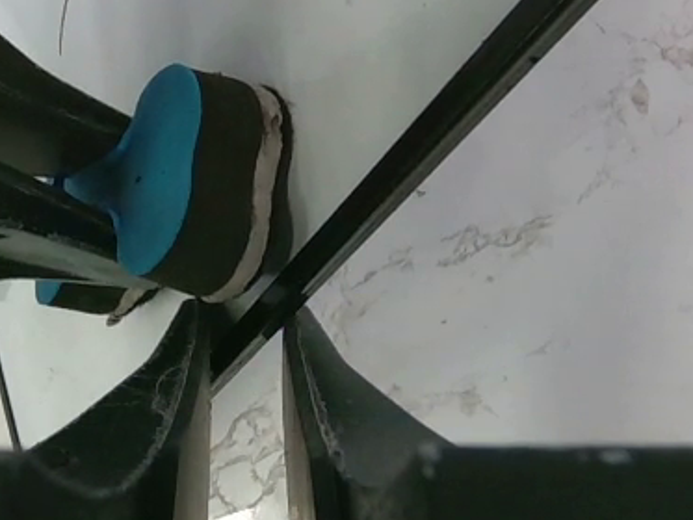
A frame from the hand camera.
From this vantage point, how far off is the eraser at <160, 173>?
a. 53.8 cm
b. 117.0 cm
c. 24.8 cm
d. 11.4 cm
d
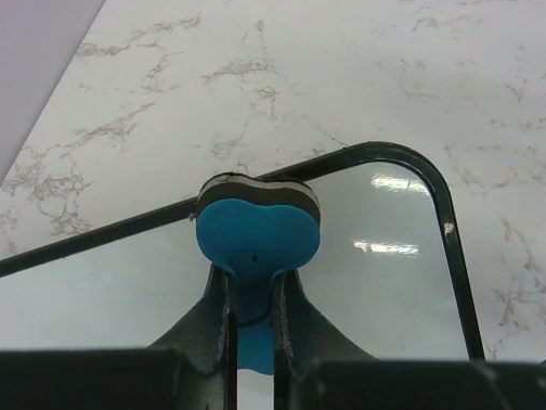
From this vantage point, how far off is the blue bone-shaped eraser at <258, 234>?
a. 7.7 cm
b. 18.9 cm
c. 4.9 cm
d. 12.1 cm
d
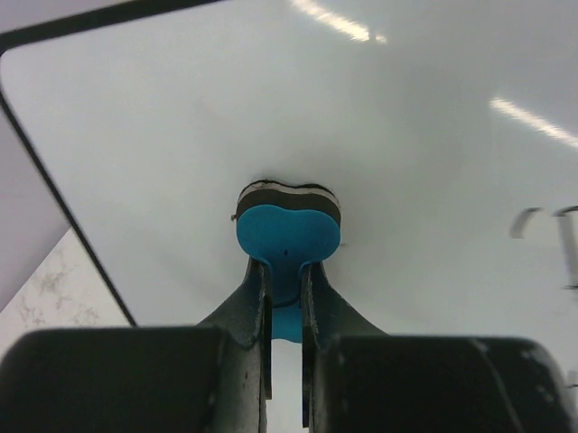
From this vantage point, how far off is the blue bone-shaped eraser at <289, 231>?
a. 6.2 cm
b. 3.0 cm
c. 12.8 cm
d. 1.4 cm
c
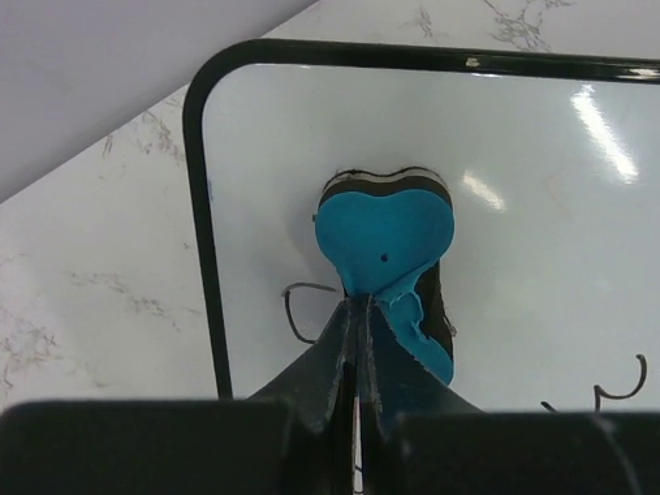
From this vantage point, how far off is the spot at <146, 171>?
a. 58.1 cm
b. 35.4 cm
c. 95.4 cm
b
